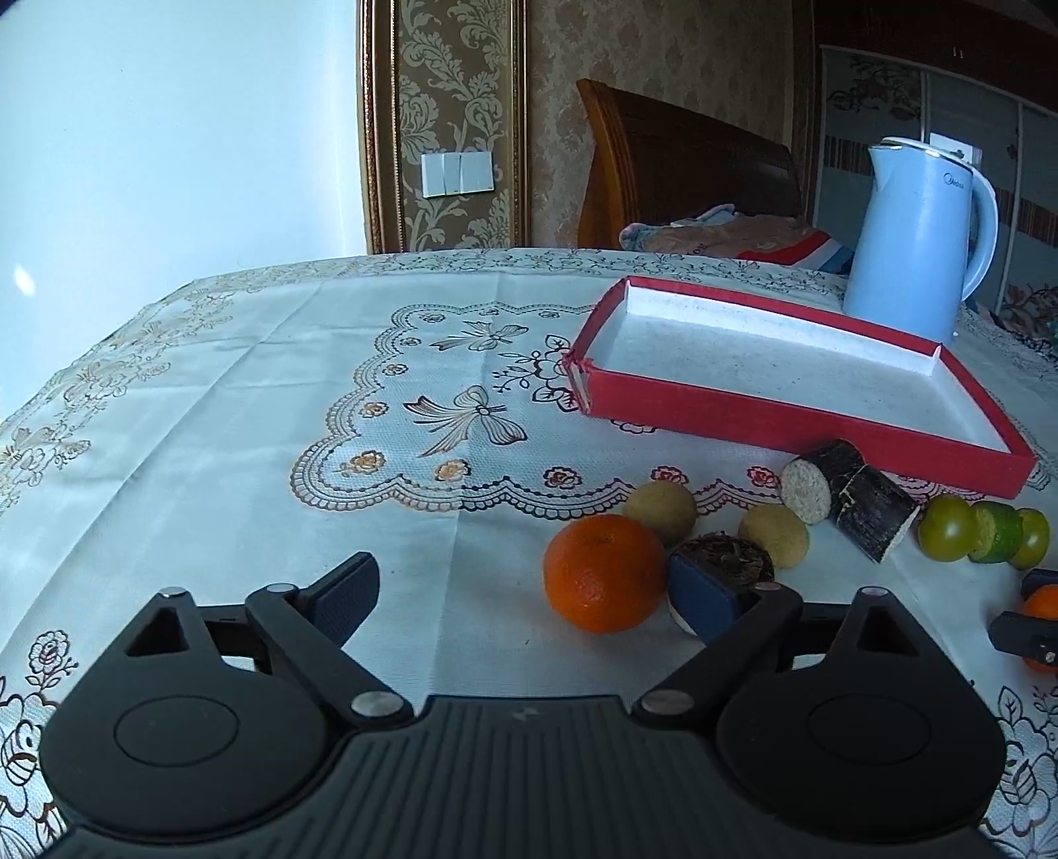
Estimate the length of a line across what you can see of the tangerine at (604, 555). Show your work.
Actual size ≈ 4.0 cm
Edge pixels: (604, 514), (604, 633)
Size in pixels = 633 − 514 = 119 px
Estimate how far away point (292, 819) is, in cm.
3.6
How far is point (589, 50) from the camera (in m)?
1.03
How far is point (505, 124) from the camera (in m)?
0.93
